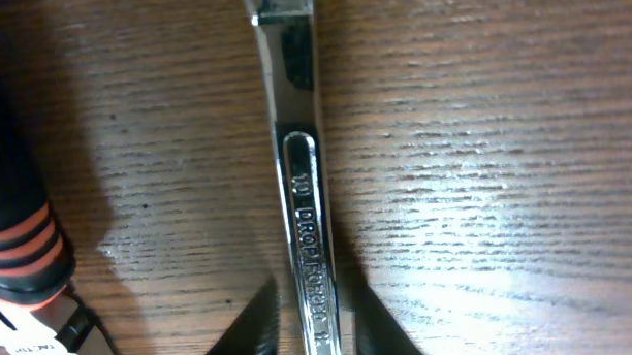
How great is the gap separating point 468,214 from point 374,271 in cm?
3.0

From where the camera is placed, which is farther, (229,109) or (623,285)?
(623,285)

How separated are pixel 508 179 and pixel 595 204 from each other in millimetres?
25

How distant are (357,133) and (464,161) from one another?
0.03 metres

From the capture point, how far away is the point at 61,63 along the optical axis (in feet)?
0.22

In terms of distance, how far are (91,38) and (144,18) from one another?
12 millimetres

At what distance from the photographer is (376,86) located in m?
0.07

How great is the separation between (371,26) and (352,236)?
0.165 feet

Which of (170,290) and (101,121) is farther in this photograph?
(170,290)

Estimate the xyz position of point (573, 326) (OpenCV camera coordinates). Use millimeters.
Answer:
(81, 47, 104)

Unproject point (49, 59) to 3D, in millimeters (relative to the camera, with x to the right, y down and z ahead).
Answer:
(-53, -24, 66)

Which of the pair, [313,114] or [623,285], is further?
[623,285]

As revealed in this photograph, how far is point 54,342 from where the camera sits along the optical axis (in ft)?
0.29

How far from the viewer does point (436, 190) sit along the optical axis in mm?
81

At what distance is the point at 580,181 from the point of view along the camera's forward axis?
7.9cm

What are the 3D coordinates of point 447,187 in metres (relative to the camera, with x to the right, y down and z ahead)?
(0.032, 0.002, 0.080)

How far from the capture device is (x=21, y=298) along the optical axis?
0.251ft

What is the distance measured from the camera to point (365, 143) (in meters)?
0.07

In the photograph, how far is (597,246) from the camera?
8.9 centimetres

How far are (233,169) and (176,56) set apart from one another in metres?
0.03

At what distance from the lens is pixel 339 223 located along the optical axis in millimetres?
85
